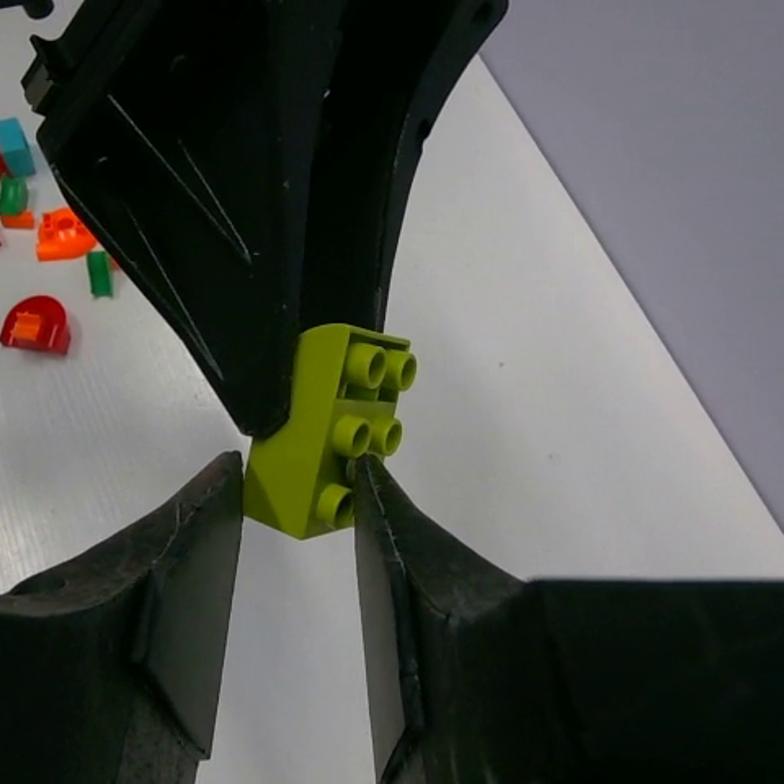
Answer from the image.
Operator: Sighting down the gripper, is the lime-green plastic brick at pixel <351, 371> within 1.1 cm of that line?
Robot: no
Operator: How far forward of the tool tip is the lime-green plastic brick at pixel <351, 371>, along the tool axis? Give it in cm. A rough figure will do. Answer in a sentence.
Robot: In the gripper's forward direction, the gap from the tips to the lime-green plastic brick at pixel <351, 371> measures 1 cm.
